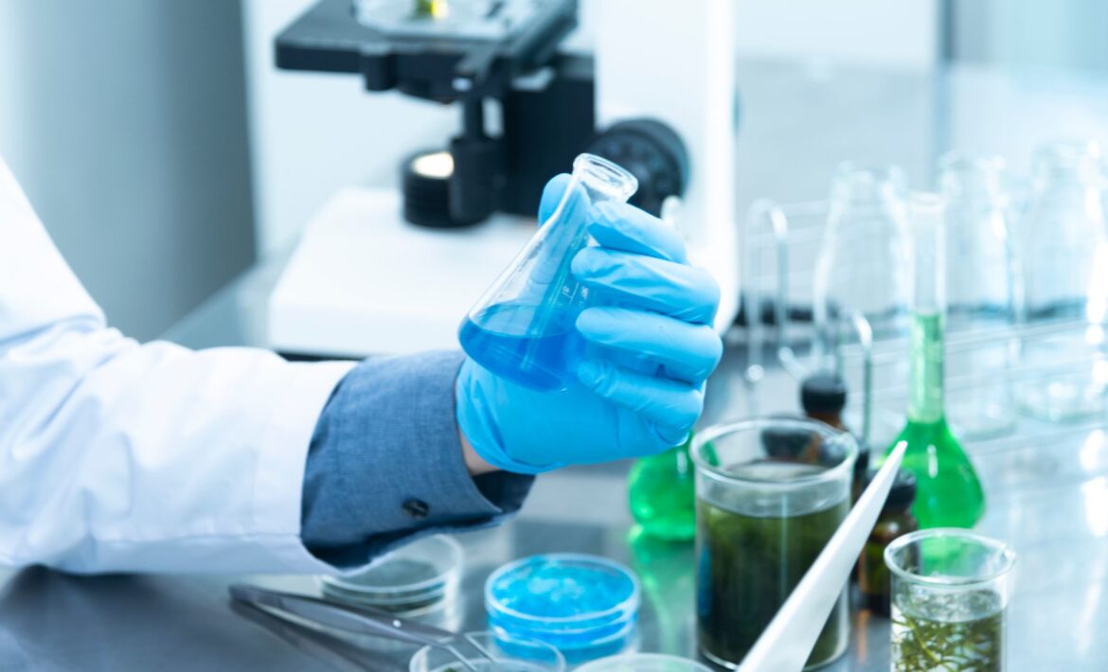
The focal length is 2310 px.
**Please check if the gray shirt cuff's width goes beyond 200 mm.**
no

**To grasp the blue nitrile glove, what opening width is needed? Report lengths in mm. Leave out the unit.**
101

**Estimate the actual length of the erlenmeyer flask @ column 545, row 289. Report lengths in mm. Leave out the unit.**
84

